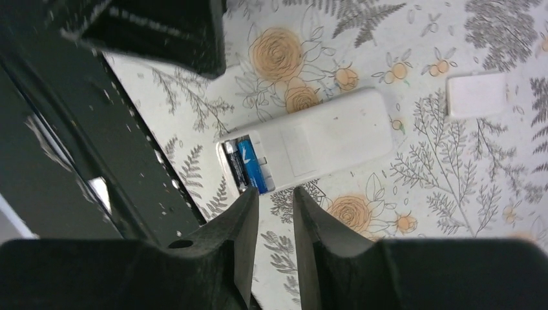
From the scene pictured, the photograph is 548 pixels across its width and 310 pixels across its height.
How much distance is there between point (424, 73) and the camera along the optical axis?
8.82 inches

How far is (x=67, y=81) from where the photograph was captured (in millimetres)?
203

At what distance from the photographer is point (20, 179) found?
211 mm

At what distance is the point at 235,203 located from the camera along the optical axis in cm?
11.7

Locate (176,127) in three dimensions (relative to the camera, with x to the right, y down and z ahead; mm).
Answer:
(-78, -24, 217)

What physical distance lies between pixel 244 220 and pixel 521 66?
27.0cm

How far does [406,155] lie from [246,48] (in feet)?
0.520

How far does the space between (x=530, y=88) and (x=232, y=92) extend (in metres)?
0.249

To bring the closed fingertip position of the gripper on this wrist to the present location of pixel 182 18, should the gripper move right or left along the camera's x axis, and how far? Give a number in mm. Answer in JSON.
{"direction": "left", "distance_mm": 43}

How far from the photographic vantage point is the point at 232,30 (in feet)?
0.674

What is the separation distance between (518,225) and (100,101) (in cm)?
38.0

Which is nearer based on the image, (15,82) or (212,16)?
(212,16)

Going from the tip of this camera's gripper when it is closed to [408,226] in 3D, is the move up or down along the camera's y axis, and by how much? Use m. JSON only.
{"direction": "down", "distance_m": 0.043}

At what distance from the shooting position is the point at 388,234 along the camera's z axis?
25.2cm

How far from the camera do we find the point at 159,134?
0.711 feet

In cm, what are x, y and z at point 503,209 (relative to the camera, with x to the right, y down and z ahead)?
(21.1, 4.8, 25.7)

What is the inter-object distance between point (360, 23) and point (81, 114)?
22.2 centimetres

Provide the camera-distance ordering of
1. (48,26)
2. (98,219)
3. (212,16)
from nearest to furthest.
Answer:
(212,16) < (48,26) < (98,219)

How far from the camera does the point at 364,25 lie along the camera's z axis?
213 millimetres

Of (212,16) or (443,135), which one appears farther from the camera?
(443,135)

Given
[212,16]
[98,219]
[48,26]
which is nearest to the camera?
[212,16]

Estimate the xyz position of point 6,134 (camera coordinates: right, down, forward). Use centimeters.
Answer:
(-19.9, -1.8, 20.4)

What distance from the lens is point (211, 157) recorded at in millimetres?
224

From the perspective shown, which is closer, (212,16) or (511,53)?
(212,16)

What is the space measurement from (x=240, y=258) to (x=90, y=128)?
189mm

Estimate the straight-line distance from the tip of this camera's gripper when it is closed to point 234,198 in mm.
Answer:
91

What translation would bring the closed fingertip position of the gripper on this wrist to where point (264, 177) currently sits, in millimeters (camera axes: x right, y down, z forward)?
(-8, -3, 65)
